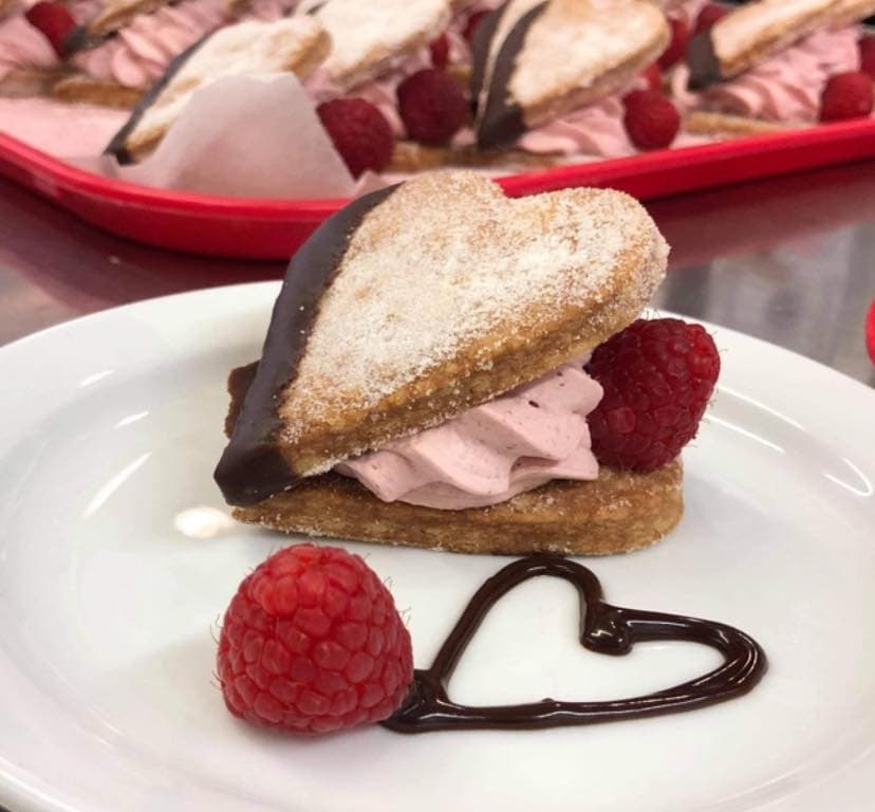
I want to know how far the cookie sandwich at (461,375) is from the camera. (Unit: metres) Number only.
0.232
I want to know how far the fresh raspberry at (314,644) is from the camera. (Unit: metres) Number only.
0.200
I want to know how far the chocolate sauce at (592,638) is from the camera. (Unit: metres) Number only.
0.226
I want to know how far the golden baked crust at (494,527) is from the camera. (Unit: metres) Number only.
0.244
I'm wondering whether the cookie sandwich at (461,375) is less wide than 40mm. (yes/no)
No.
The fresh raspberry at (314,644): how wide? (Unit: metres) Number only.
0.023
